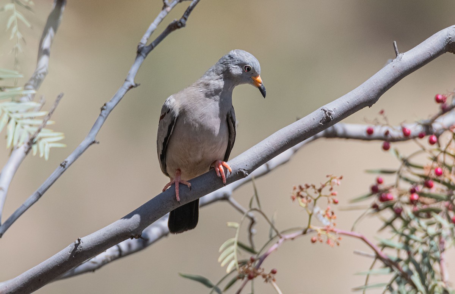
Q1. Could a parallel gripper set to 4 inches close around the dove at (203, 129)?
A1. Yes.

